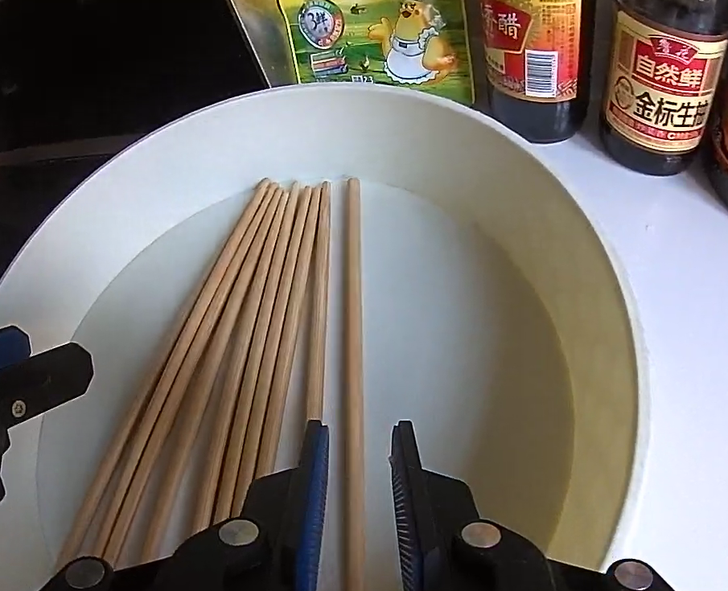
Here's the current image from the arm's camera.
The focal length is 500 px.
Pixel x=511, y=284 appears at a camera distance of 208 millimetres.
The distance from the camera to pixel x=59, y=355 is 140 millimetres.
Measured from the camera, pixel x=693, y=450 is 173 millimetres away.
The photo places pixel x=146, y=331 at a depth of 241 millimetres.
The z-distance from the camera to pixel x=363, y=284 is 225 millimetres.
